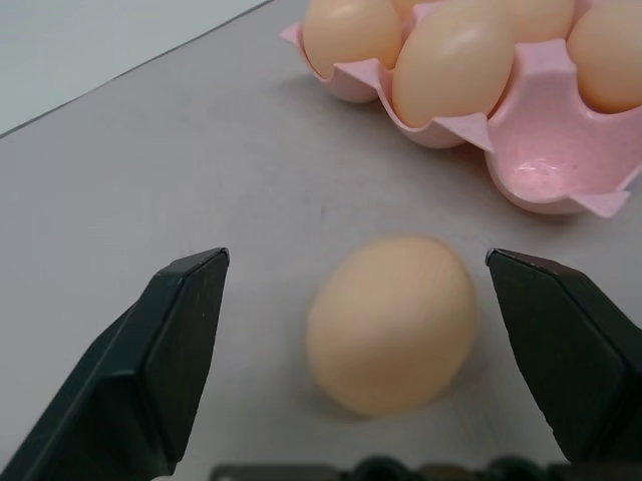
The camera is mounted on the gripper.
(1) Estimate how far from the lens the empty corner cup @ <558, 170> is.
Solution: 5.1 in
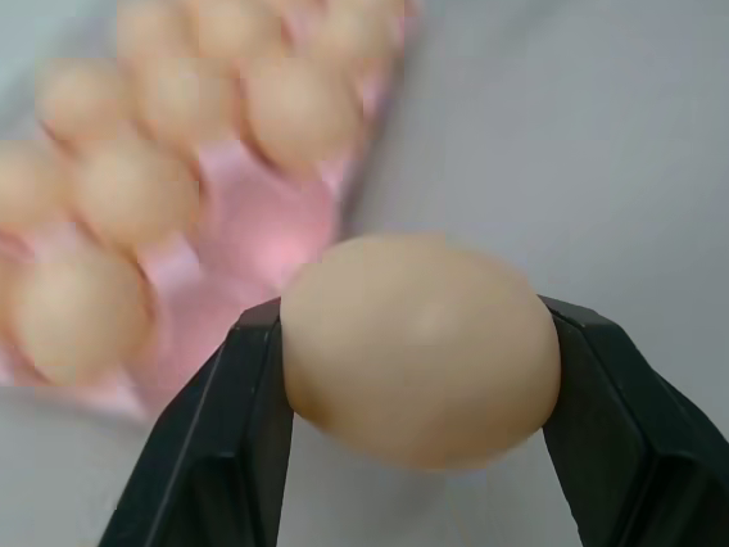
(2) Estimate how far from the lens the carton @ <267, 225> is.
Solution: 7.2 in
